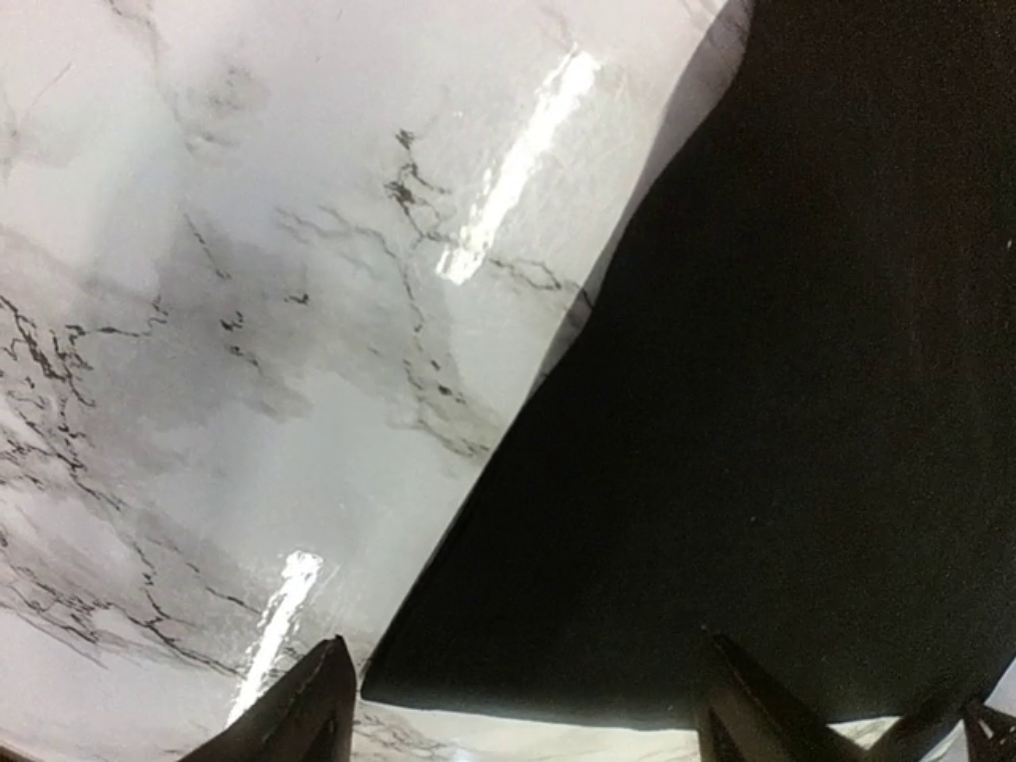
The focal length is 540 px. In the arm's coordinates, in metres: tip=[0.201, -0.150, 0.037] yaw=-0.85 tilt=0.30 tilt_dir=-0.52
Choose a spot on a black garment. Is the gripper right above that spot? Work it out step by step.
Black garment: at (764, 456)
Going straight down, the gripper lands at: (484, 574)
Offset right in the image ≈ 0.080 m
Offset up in the image ≈ 0.018 m
Image right, in the arm's axes = (cos(yaw), sin(yaw)) = (cos(-0.85), sin(-0.85)) = (0.660, -0.751)
Image up, in the arm's axes = (-sin(yaw), cos(yaw)) = (0.751, 0.660)
Move = offset right · image right + offset up · image up = 0.080 · (0.660, -0.751) + 0.018 · (0.751, 0.660) = (0.066, -0.048) m
New position = tip + move = (0.201, -0.150) + (0.066, -0.048) = (0.267, -0.198) m
Distance to move = √(0.066² + (-0.048)²) = 0.082 m
Lined up (within 0.02 m)? 0.082 ≥ 0.02, so no
